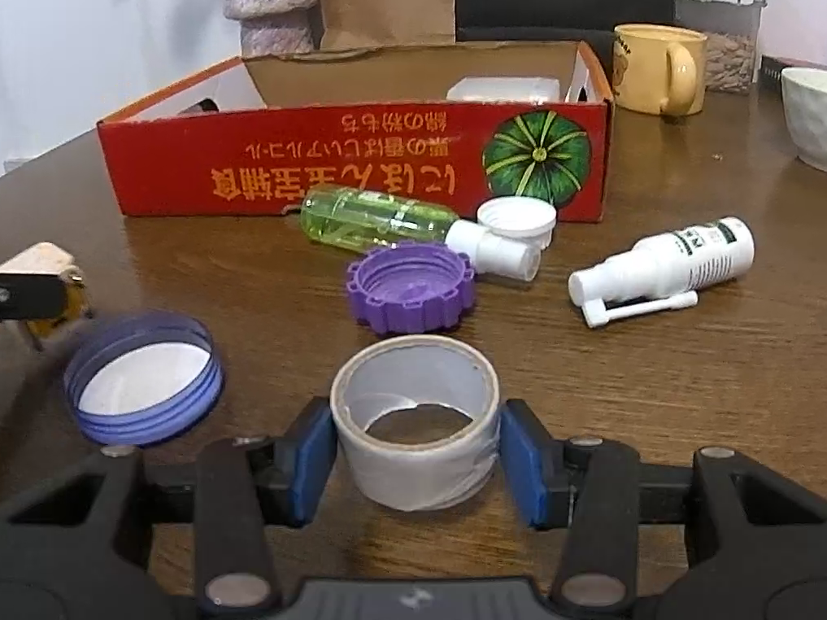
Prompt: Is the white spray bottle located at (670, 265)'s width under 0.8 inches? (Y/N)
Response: N

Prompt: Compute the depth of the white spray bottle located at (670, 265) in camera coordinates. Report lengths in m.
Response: About 0.245 meters

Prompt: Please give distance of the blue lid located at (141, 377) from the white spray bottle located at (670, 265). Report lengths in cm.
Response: About 22.6 centimeters

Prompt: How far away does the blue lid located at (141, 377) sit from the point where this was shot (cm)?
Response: About 22.6 centimeters

